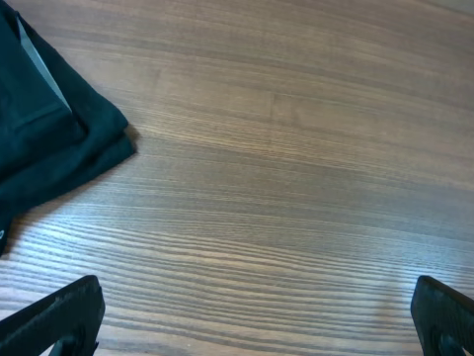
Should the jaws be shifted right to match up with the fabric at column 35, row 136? no
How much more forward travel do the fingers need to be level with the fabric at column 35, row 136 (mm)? 228 millimetres
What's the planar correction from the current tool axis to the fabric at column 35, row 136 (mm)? left by 221 millimetres and down by 28 millimetres
